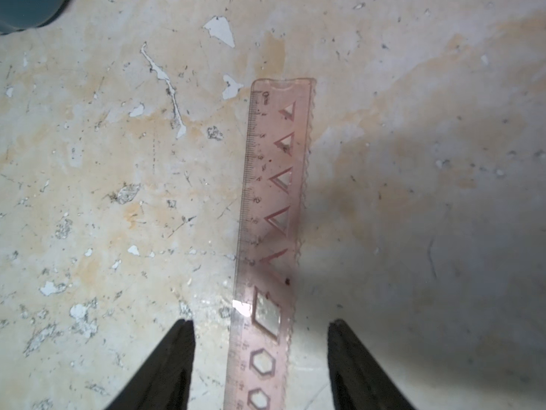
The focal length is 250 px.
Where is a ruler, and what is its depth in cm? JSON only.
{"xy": [280, 100], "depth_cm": 12.4}
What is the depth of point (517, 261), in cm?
10.0
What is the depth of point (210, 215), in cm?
13.7
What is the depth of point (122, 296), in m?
0.154
